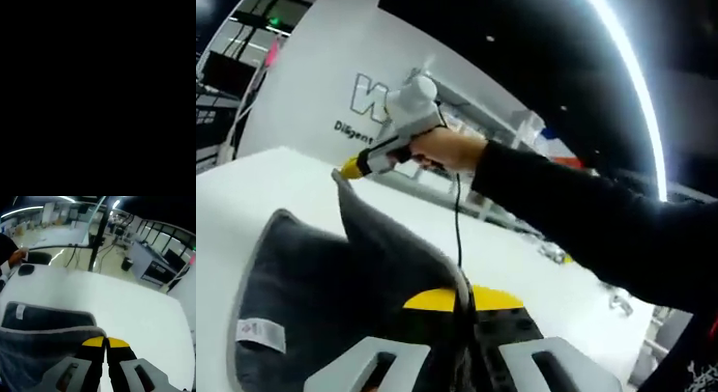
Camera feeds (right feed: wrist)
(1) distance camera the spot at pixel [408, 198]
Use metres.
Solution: About 1.080 m
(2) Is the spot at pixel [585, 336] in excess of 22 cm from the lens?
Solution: Yep
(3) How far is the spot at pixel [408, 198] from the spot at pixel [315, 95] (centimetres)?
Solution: About 204.1 cm
